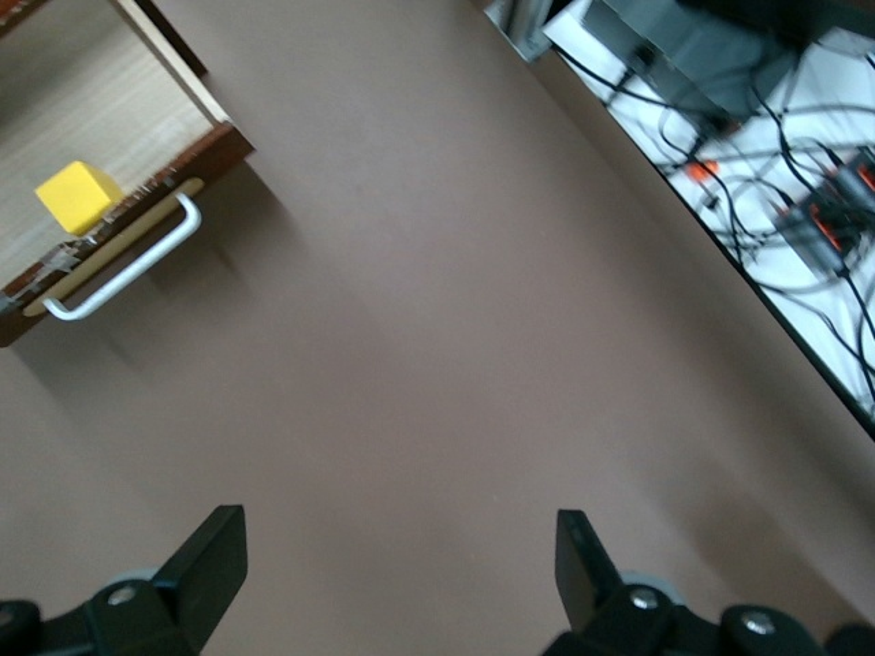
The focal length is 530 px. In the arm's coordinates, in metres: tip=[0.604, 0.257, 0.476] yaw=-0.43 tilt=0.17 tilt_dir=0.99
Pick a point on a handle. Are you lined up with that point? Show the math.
Handle: pixel (130, 267)
Going straight down, the gripper lands at: (419, 398)
Gap right in the picture ≈ -0.267 m
Gap up in the picture ≈ 0.137 m
Picture right, in the arm's axes = (cos(yaw), sin(yaw)) = (cos(-0.43), sin(-0.43)) = (0.909, -0.417)
Picture up, in the arm's axes = (-sin(yaw), cos(yaw)) = (0.417, 0.909)
Move = gap right * picture right + gap up * picture up = -0.267 * (0.909, -0.417) + 0.137 * (0.417, 0.909) = (-0.186, 0.236) m
Goal = tip + move = (0.604, 0.257) + (-0.186, 0.236) = (0.418, 0.493) m
Distance to move = sqrt((-0.186)^2 + 0.236^2) = 0.300 m
Lined up (within 0.02 m)? 0.300 >= 0.02, so no
